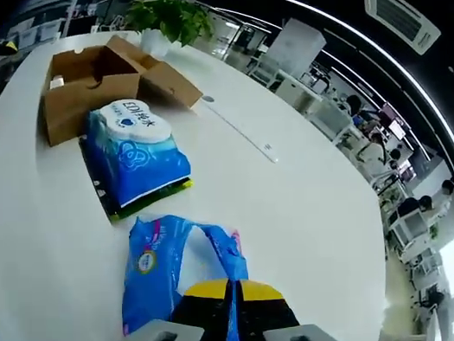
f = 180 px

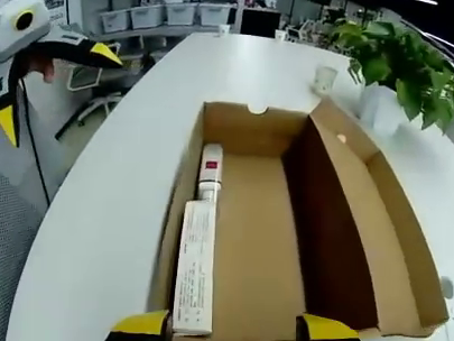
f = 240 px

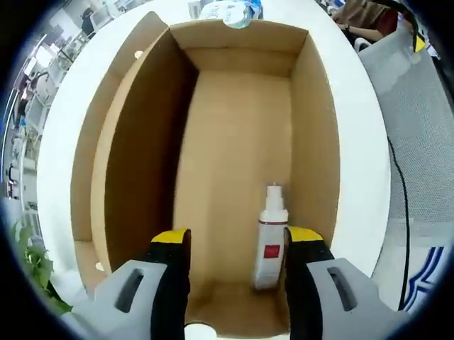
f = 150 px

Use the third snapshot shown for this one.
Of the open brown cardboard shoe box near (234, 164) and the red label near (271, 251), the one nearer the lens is the red label.
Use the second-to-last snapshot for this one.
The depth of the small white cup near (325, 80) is 630 millimetres.
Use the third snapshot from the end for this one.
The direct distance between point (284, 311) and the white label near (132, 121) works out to 212 millimetres.
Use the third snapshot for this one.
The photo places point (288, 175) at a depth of 160 millimetres.
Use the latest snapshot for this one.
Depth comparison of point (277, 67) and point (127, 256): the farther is point (277, 67).
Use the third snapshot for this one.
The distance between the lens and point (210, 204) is 160 millimetres.
